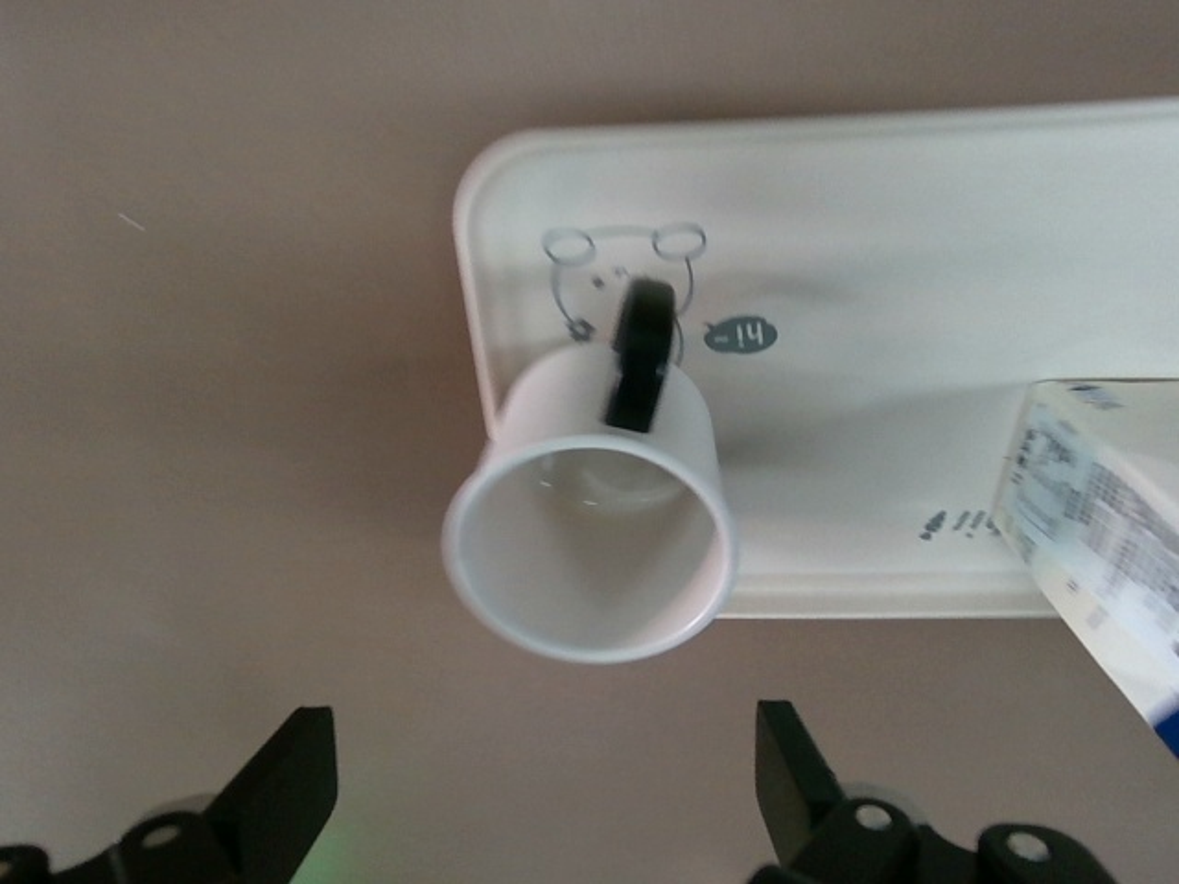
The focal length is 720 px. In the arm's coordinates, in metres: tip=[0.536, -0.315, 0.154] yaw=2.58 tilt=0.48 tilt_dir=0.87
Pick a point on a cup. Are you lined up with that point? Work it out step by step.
Cup: at (592, 535)
Where the gripper would land: (597, 390)
Error right in the picture: about -0.002 m
Error up in the picture: about -0.063 m
Picture right, in the arm's axes = (cos(yaw), sin(yaw)) = (cos(2.58), sin(2.58)) = (-0.846, 0.533)
Picture up, in the arm's axes = (-sin(yaw), cos(yaw)) = (-0.533, -0.846)
Move = error right * picture right + error up * picture up = -0.002 * (-0.846, 0.533) + (-0.063) * (-0.533, -0.846) = (0.035, 0.052) m
Goal = tip + move = (0.536, -0.315) + (0.035, 0.052) = (0.571, -0.263) m
Distance to move = sqrt(0.035^2 + 0.052^2) = 0.063 m
Lined up (within 0.02 m)? 0.063 >= 0.02, so no
